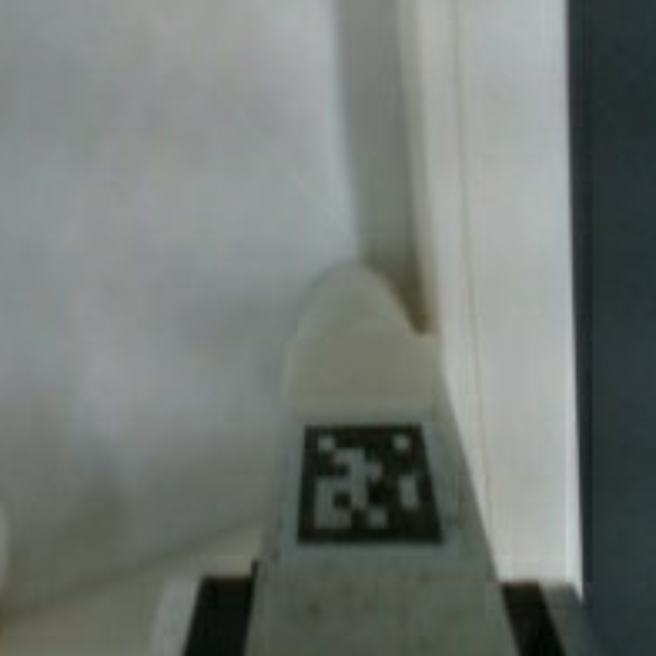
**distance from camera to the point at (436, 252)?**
10.8 centimeters

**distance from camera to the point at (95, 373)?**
13.8 centimeters

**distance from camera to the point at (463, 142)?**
10.4 centimeters

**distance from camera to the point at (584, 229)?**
13.6 centimeters

